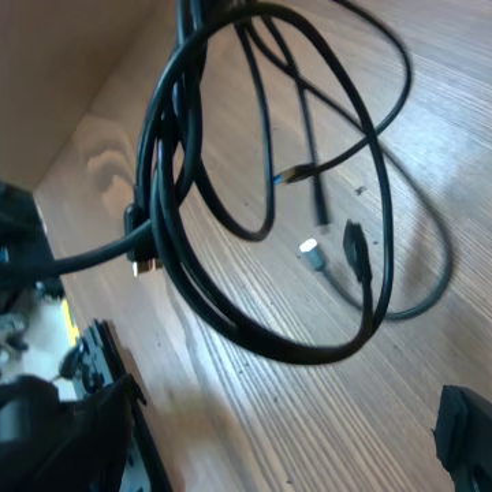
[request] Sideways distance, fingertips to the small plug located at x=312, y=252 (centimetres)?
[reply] right by 1.9
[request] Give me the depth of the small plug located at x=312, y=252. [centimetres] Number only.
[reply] 43.3
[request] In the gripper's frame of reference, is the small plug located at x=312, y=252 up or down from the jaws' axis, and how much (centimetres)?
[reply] down by 11.5
